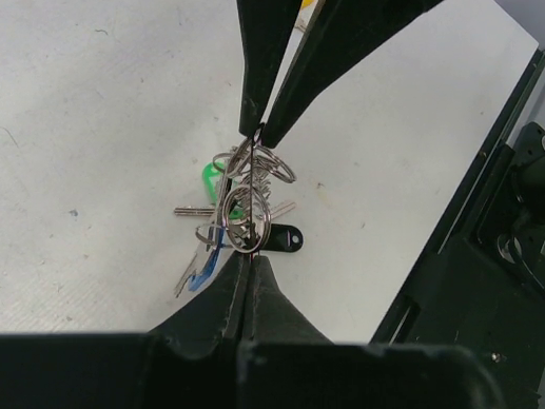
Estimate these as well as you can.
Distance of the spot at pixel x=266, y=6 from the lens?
Roughly 9.9cm
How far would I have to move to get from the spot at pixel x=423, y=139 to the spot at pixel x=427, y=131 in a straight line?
Roughly 1.3cm
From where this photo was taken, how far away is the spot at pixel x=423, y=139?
Roughly 41.7cm
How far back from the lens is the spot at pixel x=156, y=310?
Roughly 26.9cm
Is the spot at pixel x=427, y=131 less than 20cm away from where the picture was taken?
No
